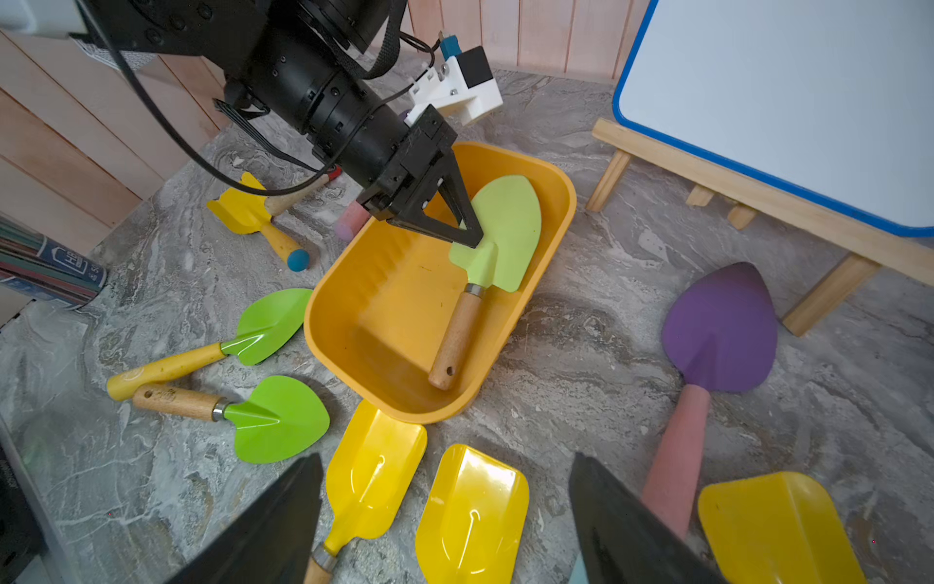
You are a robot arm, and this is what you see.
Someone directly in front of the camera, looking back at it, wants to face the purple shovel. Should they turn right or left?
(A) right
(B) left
(B) left
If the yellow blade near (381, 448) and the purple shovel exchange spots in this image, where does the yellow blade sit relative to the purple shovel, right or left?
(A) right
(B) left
(A) right
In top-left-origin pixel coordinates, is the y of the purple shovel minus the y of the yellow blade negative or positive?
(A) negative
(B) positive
(A) negative
